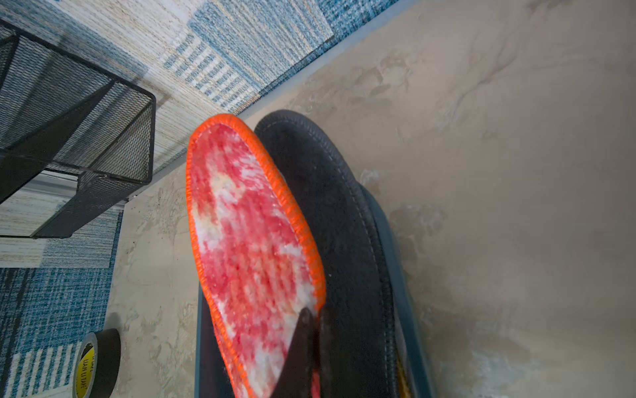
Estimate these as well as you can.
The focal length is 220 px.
i need the depth for the spot at pixel (491, 268)
Measure in centimetres. Number only.
14
Relative to the camera, is the spot at pixel (277, 349) farther off than the spot at pixel (568, 135)? Reply YES or NO.
NO
Find the distance between the spot at pixel (495, 223) and the spot at pixel (478, 354). Measure in centimetres. Number only.
7
I need to know: is the spot at pixel (293, 342) over 3.5 centimeters from the camera? Reply YES or NO.
YES
How far is the spot at pixel (265, 210) from me, looking through this camera? Measure in centimetres. Number only.
12
Tell me how far into the scene the spot at pixel (495, 223) sits, measured from the camera. Measure in centimetres. Number only.
14
Are the camera and the spot at pixel (478, 354) separated by more than 30 centimeters? Reply YES or NO.
NO
